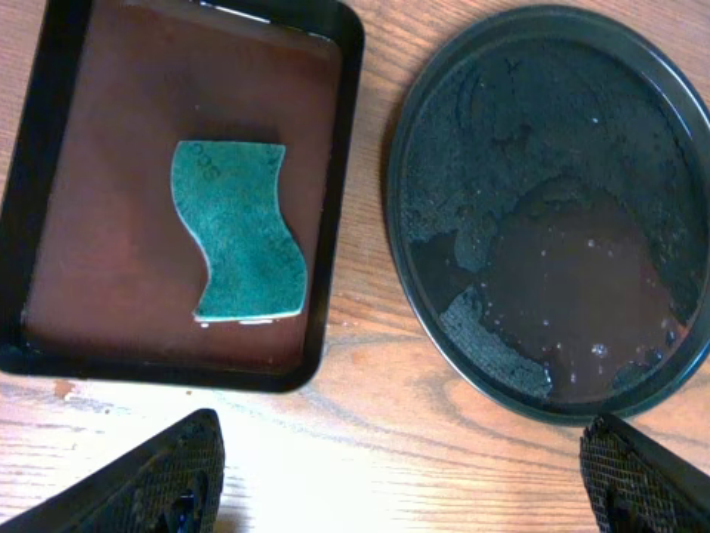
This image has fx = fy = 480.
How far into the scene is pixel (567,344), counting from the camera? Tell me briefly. Roughly 393 mm.
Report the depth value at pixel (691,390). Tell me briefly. Somewhere near 423 mm.
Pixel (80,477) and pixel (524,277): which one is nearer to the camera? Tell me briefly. pixel (80,477)
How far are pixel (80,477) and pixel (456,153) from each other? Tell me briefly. Around 343 mm, point to point.
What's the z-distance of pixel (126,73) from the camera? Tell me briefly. Roughly 339 mm from the viewpoint.
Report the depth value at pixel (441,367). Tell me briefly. Maybe 371 mm.
